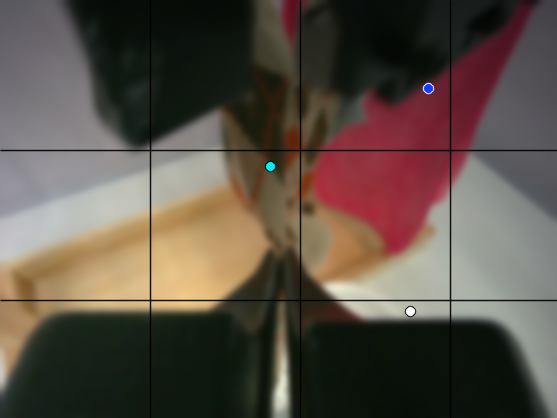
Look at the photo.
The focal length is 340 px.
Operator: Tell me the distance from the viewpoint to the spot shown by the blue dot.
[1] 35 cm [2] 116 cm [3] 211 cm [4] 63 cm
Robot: 1
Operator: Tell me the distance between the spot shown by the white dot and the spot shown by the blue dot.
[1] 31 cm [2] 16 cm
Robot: 1
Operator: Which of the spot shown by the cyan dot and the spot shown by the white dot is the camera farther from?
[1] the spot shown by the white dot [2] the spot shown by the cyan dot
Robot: 1
